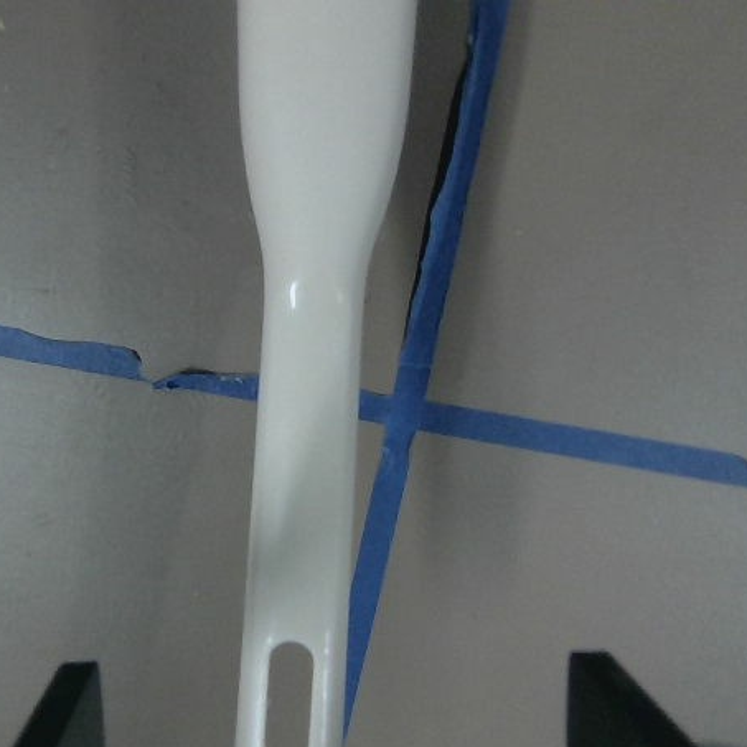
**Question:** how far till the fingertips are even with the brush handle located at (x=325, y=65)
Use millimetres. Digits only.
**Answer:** 17

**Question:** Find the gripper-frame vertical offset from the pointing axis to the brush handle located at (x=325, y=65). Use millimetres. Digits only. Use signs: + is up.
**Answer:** 128

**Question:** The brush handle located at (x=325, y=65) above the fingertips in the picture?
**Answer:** yes

